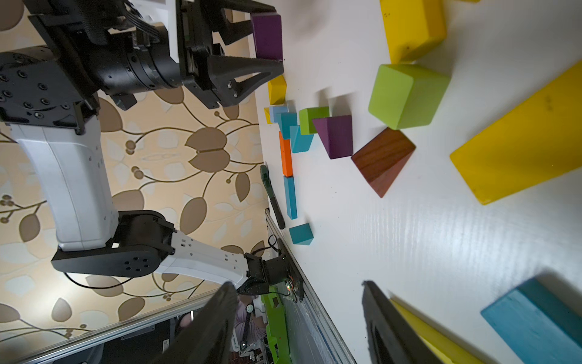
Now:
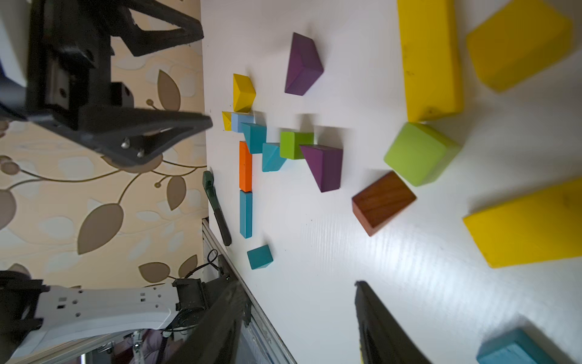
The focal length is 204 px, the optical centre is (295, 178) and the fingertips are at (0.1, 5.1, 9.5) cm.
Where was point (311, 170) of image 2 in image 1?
[321, 140]
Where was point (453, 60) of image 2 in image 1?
out of view
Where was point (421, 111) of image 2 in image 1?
[399, 50]
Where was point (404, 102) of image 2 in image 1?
[387, 47]
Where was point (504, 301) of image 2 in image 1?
[514, 247]
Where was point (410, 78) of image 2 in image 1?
[388, 20]
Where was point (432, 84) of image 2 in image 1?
[407, 18]
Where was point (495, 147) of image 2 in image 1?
[483, 66]
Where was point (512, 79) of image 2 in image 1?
out of view
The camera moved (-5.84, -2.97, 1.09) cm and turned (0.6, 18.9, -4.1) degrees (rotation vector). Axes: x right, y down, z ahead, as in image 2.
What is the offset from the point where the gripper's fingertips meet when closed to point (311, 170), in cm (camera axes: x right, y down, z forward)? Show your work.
In image 1: (321, 140)
Lens distortion: small
Corrected for the turn = (321, 140) rotated by (-0.6, -18.9, 4.1) degrees = (256, 141)
Disparity in x = 256 - 311 = -55 px
Pixels from centre = 256 - 295 = -39 px
Depth = (focal length * move right - pixels from centre * move ahead) / disparity = (204 * (-5.84) - (-39) * 1.09) / (-55) = (-1191.36 - (-42.51)) / (-55) = -1148.85 / (-55) = 20.9 cm
Right of the camera = (x - centre x) * depth / focal length = (311 - 295) * 20.9 / 204 = 1.6 cm
Down from the camera = (y - centre y) * depth / focal length = (170 - 178) * 20.9 / 204 = -0.8 cm
Offset = (right, down, depth) - fingertips = (1.6, -0.8, 20.9) - (0.1, 5.1, 9.5) = (1.5, -5.9, 11.4) cm
If I closed now, would that point be between the fingertips? no
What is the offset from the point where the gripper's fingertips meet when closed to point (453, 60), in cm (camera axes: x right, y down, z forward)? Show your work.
In image 1: out of view, so can't triangulate
Depth ≈ 12.3 cm
Right of the camera ≈ 9.5 cm
Down from the camera ≈ -6.7 cm
Offset = (right, down, depth) - fingertips = (9.5, -6.7, 12.3) - (0.1, 5.1, 9.5) = (9.4, -11.8, 2.8) cm
If I closed now, would that point be between the fingertips? no
